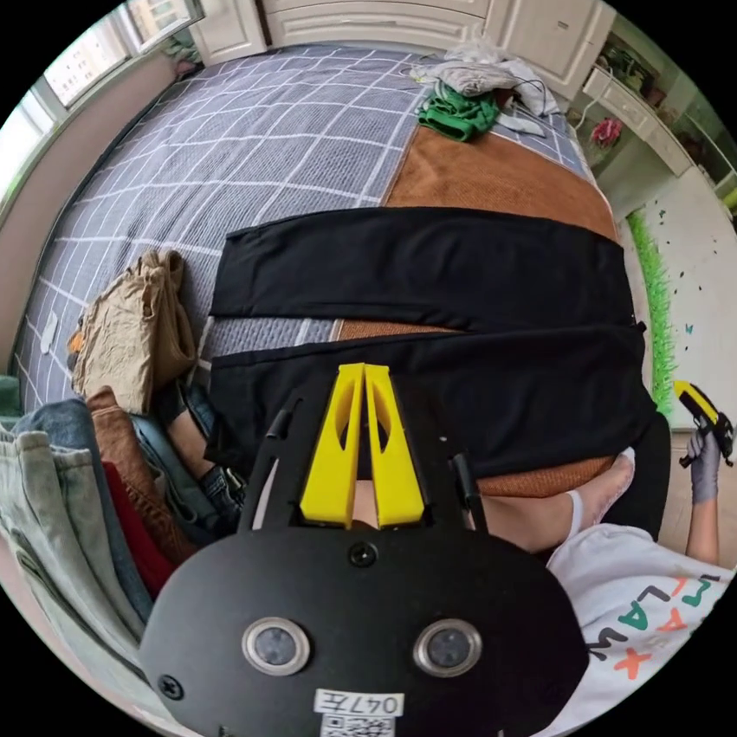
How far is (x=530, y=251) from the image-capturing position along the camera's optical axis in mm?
456

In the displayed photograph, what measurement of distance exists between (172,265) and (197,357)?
239 mm

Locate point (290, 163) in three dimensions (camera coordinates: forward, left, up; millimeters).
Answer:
(504, 211, 559)

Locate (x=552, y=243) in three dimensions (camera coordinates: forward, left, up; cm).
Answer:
(45.7, -45.6, 30.8)

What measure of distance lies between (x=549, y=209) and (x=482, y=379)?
1.895 feet

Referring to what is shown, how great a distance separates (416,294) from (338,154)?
47.5cm

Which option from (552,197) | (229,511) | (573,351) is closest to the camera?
(229,511)

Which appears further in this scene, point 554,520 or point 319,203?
point 319,203

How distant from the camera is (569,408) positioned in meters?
0.405

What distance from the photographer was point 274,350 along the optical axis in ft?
1.384

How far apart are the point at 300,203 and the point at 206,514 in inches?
25.65

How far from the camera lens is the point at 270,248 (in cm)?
44.4

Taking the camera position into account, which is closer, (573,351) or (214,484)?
(214,484)

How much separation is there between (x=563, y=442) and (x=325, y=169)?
2.770 feet

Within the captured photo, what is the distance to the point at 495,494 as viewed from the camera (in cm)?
38.2

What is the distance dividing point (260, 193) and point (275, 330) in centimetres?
38.5

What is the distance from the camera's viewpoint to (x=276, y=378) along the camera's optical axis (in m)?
0.414

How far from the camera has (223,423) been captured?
1.284ft

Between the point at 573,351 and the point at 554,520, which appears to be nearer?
the point at 554,520

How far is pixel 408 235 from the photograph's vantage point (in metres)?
0.456

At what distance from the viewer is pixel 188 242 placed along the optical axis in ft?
1.503

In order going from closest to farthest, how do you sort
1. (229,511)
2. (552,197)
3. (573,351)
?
1. (229,511)
2. (573,351)
3. (552,197)

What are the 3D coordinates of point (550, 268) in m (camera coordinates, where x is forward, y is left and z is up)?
(0.450, -0.426, 0.232)
